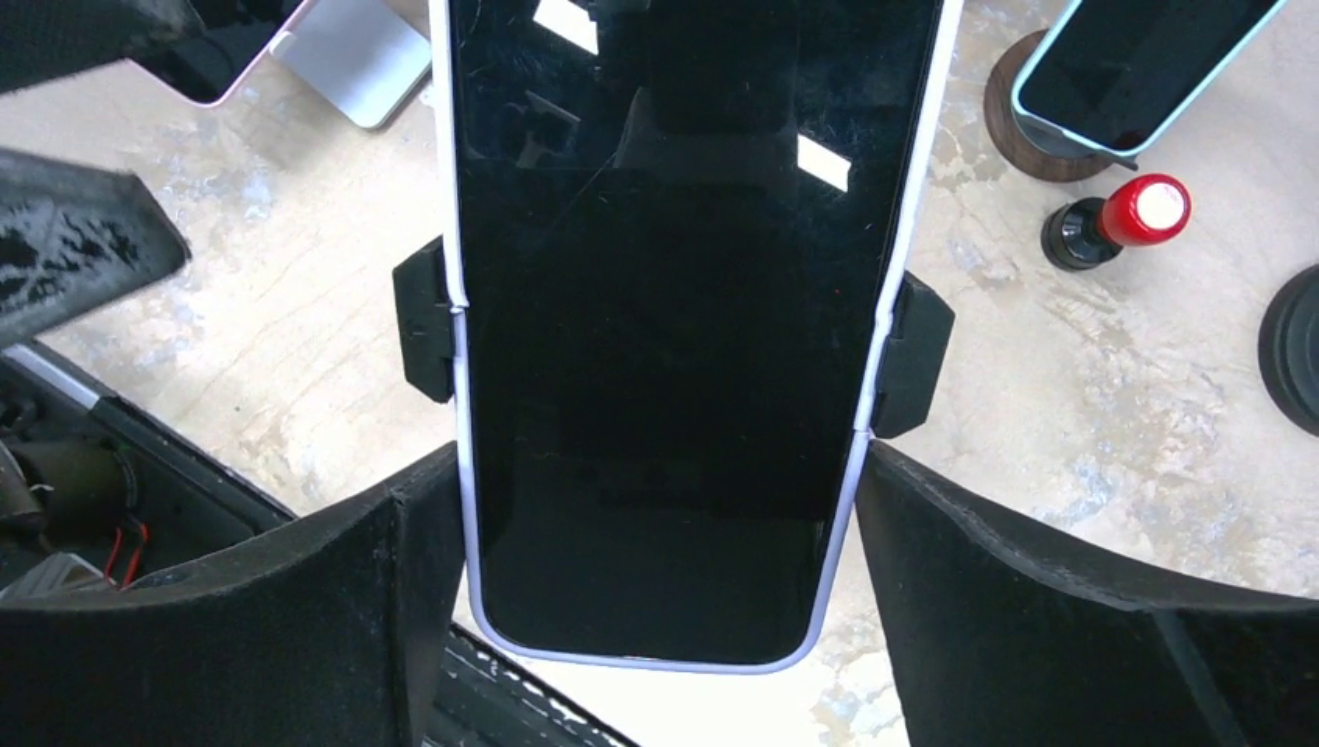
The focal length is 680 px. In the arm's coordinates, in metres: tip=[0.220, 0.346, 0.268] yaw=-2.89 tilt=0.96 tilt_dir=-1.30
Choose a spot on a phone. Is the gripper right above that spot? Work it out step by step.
Phone: at (685, 139)
Spot straight below the gripper: (664, 453)
Offset right in the picture ≈ 0.004 m
Offset up in the picture ≈ 0.048 m
Picture right, in the arm's axes = (cos(yaw), sin(yaw)) = (cos(-2.89), sin(-2.89)) = (-0.969, -0.249)
Picture up, in the arm's axes = (-sin(yaw), cos(yaw)) = (0.249, -0.969)
Move = offset right × picture right + offset up × picture up = 0.004 × (-0.969, -0.249) + 0.048 × (0.249, -0.969) = (0.008, -0.048) m
New position = tip + move = (0.220, 0.346) + (0.008, -0.048) = (0.228, 0.298) m
Distance to move = √(0.008² + (-0.048)²) = 0.049 m
Lined up (within 0.02 m)? 0.049 ≥ 0.02, so no
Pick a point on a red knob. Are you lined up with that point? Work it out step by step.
Red knob: at (1147, 209)
Spot straight below the gripper: (664, 453)
Offset right in the picture ≈ 0.235 m
Offset up in the picture ≈ 0.115 m
Picture right, in the arm's axes = (cos(yaw), sin(yaw)) = (cos(-2.89), sin(-2.89)) = (-0.969, -0.249)
Picture up, in the arm's axes = (-sin(yaw), cos(yaw)) = (0.249, -0.969)
Move = offset right × picture right + offset up × picture up = 0.235 × (-0.969, -0.249) + 0.115 × (0.249, -0.969) = (-0.199, -0.170) m
New position = tip + move = (0.220, 0.346) + (-0.199, -0.170) = (0.021, 0.176) m
Distance to move = √((-0.199)² + (-0.170)²) = 0.262 m
Lined up (within 0.02 m)? 0.262 ≥ 0.02, so no
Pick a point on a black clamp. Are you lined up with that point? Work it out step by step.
Black clamp: at (423, 304)
Spot straight below the gripper: (664, 453)
Offset right in the picture ≈ -0.039 m
Offset up in the picture ≈ 0.025 m
Picture right, in the arm's axes = (cos(yaw), sin(yaw)) = (cos(-2.89), sin(-2.89)) = (-0.969, -0.249)
Picture up, in the arm's axes = (-sin(yaw), cos(yaw)) = (0.249, -0.969)
Move = offset right × picture right + offset up × picture up = -0.039 × (-0.969, -0.249) + 0.025 × (0.249, -0.969) = (0.044, -0.015) m
New position = tip + move = (0.220, 0.346) + (0.044, -0.015) = (0.264, 0.331) m
Distance to move = √(0.044² + (-0.015)²) = 0.046 m
Lined up (within 0.02 m)? 0.046 ≥ 0.02, so no
